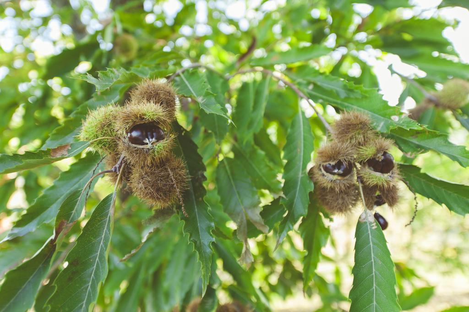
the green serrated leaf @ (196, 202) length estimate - 16 cm
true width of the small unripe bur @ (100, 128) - 4 cm
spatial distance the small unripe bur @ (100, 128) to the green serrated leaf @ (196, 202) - 11 cm
